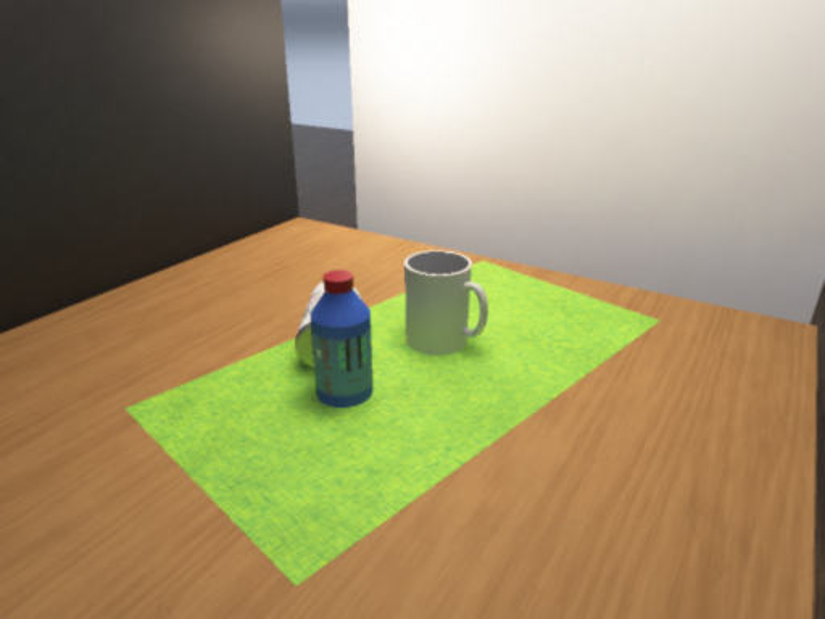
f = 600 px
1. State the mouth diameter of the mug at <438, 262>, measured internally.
73mm.
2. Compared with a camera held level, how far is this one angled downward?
26°.
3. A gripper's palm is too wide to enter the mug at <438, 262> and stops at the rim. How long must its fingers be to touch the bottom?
102mm.
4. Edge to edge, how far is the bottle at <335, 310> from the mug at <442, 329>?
85mm.
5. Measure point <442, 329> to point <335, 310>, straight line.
165mm.
